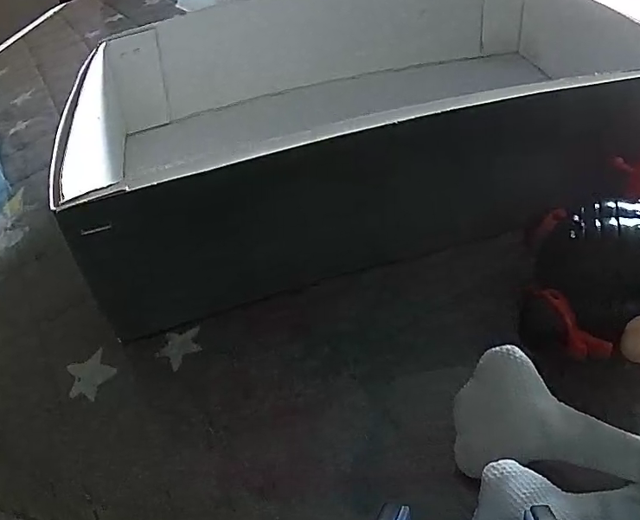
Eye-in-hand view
Query: Measure the black-haired doll near column 619, row 266 to the table near column 29, row 379, straight line. Round it.
Result: 24 centimetres.
Query: How much farther off is the table near column 29, row 379 than the black-haired doll near column 619, row 266? Round it.
Result: 7 centimetres.
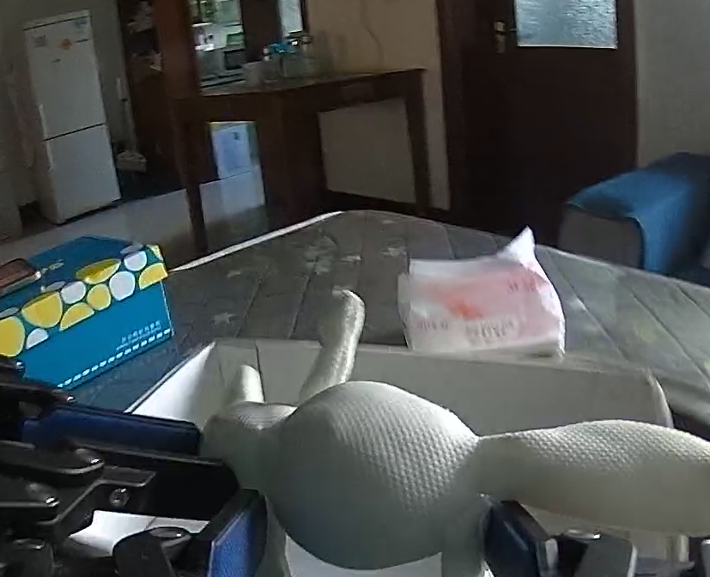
Query: Measure the point at column 109, row 124 to the fridge near column 69, row 116, straight line. Round it.
Result: 53 centimetres.
Query: How much farther off is the point at column 426, row 106 than the point at column 107, row 360? Round it.
Result: 214 centimetres.
